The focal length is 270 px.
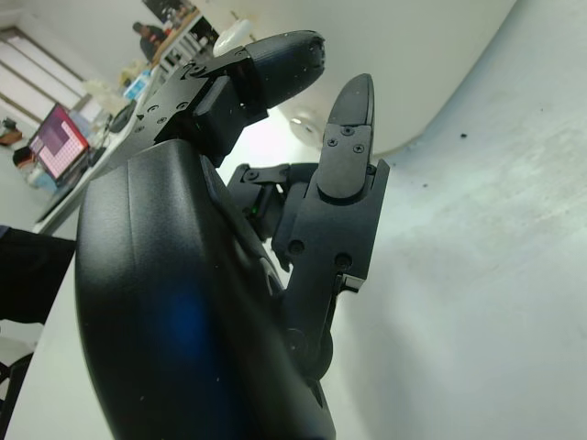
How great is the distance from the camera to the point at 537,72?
139mm

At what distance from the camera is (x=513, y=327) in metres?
0.097

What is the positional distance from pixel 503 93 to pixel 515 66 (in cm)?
2.0

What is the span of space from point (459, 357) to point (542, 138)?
105 millimetres

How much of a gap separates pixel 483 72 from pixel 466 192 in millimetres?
83

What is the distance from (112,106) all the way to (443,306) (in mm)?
1466

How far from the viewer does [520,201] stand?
11.5cm

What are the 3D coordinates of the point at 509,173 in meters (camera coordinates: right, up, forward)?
(0.102, 0.018, 0.124)

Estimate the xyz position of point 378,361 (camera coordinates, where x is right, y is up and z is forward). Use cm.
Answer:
(4.0, -6.5, 11.8)

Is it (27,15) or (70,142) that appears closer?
(70,142)

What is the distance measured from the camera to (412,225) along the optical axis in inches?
5.50

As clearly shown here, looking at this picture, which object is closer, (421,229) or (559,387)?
(559,387)

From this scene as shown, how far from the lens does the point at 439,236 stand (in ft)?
0.423

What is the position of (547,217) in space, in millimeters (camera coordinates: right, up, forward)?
(104, -2, 107)

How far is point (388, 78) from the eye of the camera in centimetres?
14.6

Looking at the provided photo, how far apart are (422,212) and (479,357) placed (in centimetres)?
6.7

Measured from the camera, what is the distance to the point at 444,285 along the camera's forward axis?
0.117m

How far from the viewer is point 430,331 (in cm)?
11.2

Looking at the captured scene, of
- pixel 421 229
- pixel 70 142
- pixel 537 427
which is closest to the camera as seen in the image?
pixel 537 427

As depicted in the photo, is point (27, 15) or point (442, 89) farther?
point (27, 15)

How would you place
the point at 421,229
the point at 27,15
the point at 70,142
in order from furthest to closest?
1. the point at 27,15
2. the point at 70,142
3. the point at 421,229

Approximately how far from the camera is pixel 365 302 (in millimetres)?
135

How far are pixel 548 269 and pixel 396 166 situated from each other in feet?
0.287
